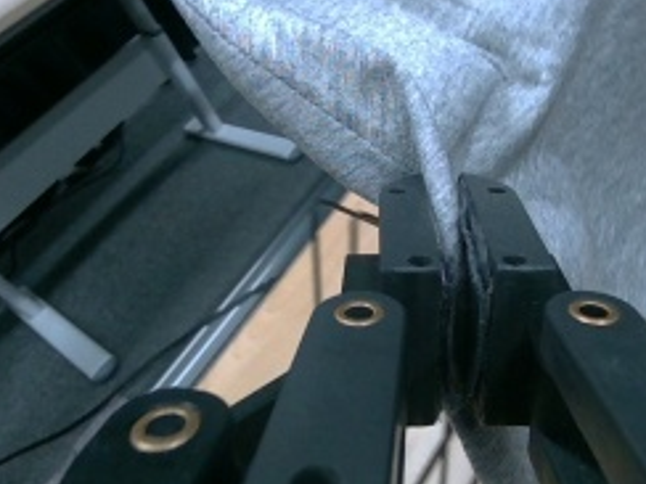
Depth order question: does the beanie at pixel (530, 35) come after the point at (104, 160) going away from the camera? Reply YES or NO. NO.
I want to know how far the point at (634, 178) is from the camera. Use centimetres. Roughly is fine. Approx. 18 centimetres.
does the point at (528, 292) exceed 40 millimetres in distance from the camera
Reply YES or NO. YES.
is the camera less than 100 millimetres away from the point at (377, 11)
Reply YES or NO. NO.
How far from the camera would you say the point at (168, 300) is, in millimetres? Approx. 1553 millimetres.
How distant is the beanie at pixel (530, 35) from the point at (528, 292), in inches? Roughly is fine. Approx. 4 inches.
